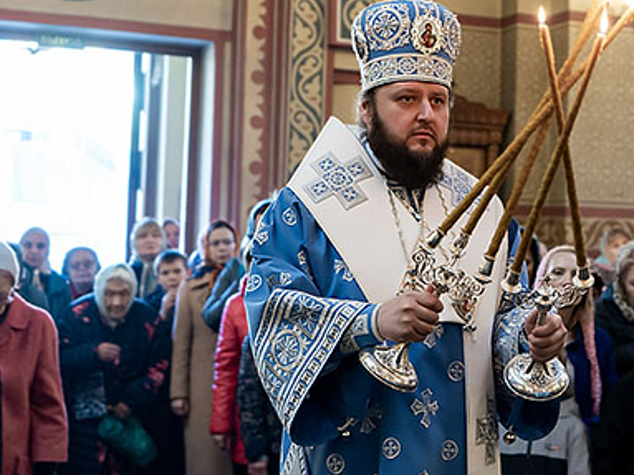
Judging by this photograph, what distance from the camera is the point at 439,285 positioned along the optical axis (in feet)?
8.07

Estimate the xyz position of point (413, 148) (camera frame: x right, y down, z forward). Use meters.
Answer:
(0.20, -0.19, 2.88)

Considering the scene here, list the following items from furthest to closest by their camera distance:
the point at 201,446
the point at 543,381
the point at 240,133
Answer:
the point at 240,133 → the point at 201,446 → the point at 543,381

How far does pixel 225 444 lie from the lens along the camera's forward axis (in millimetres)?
6152

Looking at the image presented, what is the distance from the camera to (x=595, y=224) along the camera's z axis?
36.9 ft

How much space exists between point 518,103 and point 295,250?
873cm

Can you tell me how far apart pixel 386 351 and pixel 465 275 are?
22 centimetres

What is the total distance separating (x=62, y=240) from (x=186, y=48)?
1940mm

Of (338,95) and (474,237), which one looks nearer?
(474,237)

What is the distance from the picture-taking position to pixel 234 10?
36.6ft

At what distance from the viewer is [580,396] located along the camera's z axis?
4.68 metres

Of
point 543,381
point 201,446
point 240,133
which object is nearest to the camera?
point 543,381

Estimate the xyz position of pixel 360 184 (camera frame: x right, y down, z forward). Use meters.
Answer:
(0.09, -0.12, 2.95)

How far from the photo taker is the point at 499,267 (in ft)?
9.83

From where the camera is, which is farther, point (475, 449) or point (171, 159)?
point (171, 159)

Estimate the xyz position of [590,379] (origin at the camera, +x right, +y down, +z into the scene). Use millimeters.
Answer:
(962, 504, 4717)

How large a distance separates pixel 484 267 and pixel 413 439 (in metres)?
0.44

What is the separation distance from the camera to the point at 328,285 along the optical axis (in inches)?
115

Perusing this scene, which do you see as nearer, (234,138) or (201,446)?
(201,446)

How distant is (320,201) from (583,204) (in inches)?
347

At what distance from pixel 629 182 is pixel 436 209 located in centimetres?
876

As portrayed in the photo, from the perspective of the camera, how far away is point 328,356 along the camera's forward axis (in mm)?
2644

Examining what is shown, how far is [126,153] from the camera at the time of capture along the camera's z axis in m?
11.7
